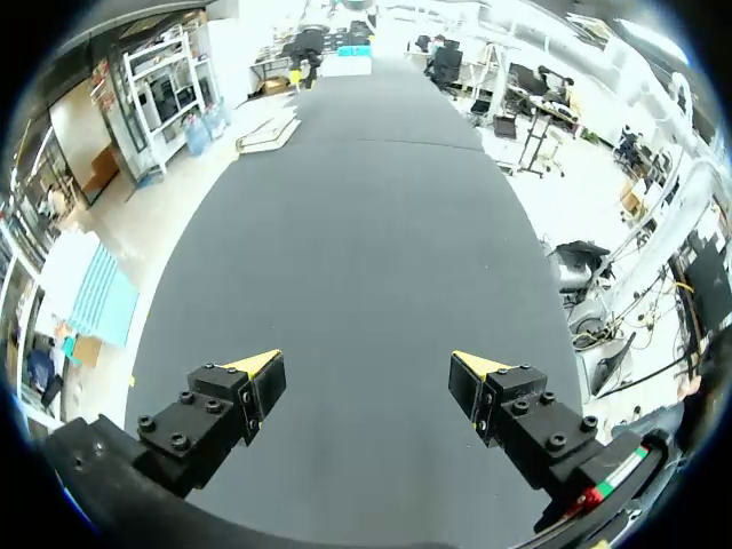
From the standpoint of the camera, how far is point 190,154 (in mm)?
2485

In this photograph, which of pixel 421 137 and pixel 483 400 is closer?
pixel 483 400

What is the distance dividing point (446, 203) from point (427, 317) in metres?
0.23

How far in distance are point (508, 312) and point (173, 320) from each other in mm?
506

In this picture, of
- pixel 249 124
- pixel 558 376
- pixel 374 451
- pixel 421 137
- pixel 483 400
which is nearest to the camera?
pixel 483 400

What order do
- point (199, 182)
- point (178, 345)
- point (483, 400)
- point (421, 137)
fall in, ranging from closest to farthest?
point (483, 400) < point (178, 345) < point (421, 137) < point (199, 182)

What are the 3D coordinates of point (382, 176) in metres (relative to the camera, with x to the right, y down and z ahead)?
(0.034, -0.193, 0.462)

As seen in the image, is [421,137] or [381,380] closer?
[381,380]

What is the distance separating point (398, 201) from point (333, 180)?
0.14 metres

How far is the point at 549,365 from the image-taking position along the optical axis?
244 millimetres

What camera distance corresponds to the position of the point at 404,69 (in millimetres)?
1364

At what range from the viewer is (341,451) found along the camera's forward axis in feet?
0.68

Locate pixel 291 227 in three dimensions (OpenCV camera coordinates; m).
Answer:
(-0.125, -0.076, 0.388)

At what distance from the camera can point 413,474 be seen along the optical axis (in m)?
0.19

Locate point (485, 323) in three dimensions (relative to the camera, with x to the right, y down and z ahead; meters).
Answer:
(0.158, 0.067, 0.288)

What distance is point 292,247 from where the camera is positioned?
1.192 feet

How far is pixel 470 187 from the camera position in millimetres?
448

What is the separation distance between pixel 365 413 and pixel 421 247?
0.24 metres

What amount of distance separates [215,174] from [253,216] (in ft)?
7.75

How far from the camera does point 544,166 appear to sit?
2.04 meters

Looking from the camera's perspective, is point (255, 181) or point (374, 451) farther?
point (255, 181)

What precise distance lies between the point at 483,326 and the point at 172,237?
222.1 centimetres

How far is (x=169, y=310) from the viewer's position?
0.985ft
